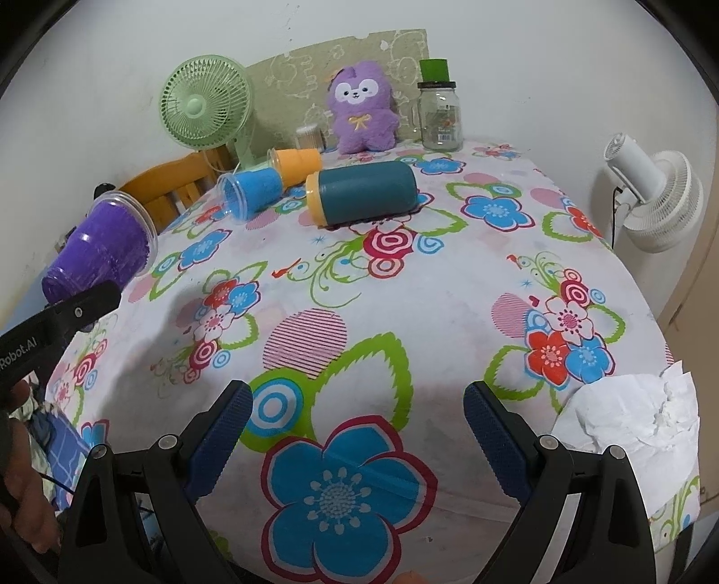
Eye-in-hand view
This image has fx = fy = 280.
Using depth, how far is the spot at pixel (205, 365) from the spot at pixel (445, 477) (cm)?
17.6
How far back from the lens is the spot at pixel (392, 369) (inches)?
6.1
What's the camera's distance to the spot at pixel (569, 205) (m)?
0.252
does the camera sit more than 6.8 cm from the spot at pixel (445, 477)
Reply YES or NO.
YES
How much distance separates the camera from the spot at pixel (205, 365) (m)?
0.182
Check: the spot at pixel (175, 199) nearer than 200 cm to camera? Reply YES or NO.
YES
